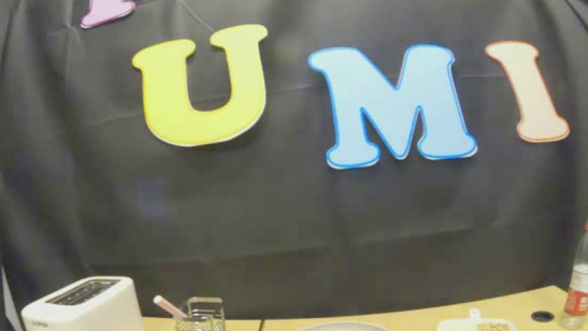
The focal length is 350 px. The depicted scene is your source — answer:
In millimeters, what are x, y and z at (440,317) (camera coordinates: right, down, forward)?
(356, 364, 666)

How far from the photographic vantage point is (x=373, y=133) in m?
0.797

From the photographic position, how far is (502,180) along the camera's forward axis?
759 mm

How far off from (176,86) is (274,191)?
378mm

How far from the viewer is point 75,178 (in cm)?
78.8

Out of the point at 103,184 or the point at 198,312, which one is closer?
the point at 198,312

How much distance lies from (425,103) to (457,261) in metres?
0.430

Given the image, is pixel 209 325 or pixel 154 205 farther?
pixel 154 205

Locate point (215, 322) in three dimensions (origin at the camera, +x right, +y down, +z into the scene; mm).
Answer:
(-146, 354, 602)

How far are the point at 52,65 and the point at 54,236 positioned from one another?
0.610m

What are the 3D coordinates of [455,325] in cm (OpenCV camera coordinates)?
(35.5, 34.1, 58.3)

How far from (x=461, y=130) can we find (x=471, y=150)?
0.194 feet

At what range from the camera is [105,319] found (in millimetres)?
466

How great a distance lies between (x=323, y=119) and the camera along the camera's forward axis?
796 mm

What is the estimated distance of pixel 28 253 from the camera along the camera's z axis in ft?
2.513

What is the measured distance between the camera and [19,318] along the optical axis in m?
0.733

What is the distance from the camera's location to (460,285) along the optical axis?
29.36 inches

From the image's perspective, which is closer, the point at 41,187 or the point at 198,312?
the point at 198,312

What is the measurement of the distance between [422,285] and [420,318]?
10.2 cm

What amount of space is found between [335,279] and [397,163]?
13.33 inches

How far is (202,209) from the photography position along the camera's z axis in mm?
781
